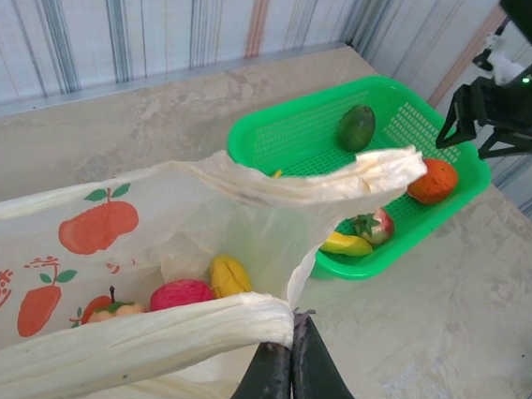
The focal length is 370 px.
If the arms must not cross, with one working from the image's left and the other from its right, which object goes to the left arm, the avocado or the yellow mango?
the yellow mango
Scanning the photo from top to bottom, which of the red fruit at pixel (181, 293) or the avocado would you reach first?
the avocado
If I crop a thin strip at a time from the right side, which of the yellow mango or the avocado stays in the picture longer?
the yellow mango
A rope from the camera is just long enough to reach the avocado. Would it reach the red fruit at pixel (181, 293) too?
yes
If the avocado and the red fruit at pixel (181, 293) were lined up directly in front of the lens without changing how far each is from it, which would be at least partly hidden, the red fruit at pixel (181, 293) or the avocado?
the avocado
